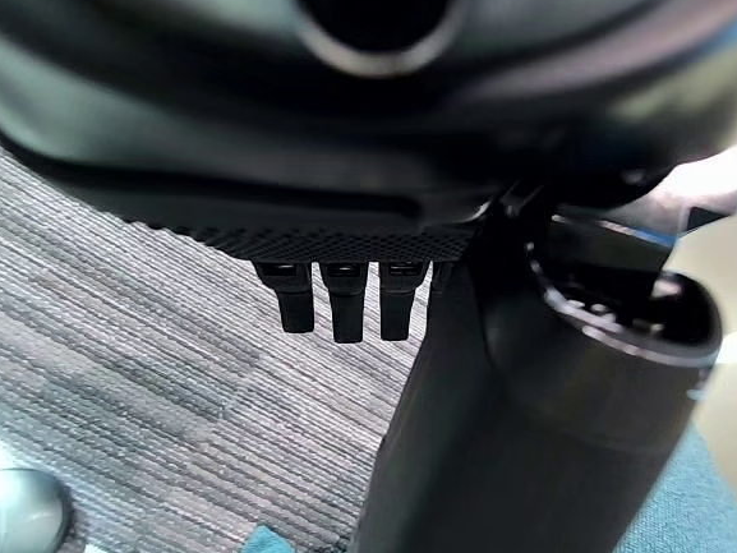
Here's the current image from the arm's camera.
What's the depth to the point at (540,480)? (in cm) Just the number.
6.0
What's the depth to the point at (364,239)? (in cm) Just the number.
8.1
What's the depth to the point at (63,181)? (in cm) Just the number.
6.4
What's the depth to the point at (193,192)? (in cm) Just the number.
6.4
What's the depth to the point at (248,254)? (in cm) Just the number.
8.9
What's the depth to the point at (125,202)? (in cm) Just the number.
6.6
